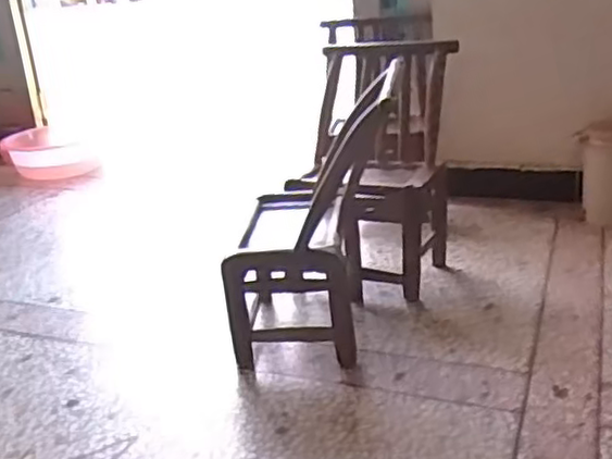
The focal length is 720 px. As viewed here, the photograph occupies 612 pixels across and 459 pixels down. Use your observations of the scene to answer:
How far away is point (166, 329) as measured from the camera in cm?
197.3

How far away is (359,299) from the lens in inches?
79.35

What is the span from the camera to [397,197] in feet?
6.38

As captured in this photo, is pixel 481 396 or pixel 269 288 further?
pixel 269 288

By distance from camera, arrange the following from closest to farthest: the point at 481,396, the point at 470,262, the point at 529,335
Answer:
the point at 481,396 < the point at 529,335 < the point at 470,262

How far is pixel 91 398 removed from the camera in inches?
64.18

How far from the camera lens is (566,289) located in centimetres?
194.2

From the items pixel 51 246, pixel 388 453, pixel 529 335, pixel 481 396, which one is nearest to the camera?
pixel 388 453

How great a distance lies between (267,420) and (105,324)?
755 mm

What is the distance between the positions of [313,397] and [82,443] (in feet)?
1.60

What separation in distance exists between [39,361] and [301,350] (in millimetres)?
664

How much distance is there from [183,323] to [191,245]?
647mm

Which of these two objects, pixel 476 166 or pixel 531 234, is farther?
pixel 476 166

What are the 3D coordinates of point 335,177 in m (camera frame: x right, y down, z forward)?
(0.064, -0.112, 1.559)

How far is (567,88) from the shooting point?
2721mm

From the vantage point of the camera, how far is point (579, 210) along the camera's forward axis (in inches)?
101.81

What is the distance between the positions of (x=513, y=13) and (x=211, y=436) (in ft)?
6.64

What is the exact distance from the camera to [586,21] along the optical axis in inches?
105.05

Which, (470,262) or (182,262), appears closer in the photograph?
(470,262)

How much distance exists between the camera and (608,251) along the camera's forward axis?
217.4 centimetres

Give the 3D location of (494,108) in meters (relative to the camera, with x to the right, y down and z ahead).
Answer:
(0.731, -0.471, 2.795)

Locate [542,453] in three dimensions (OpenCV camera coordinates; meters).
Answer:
(0.440, 0.415, 1.334)

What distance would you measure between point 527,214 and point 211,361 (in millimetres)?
1372
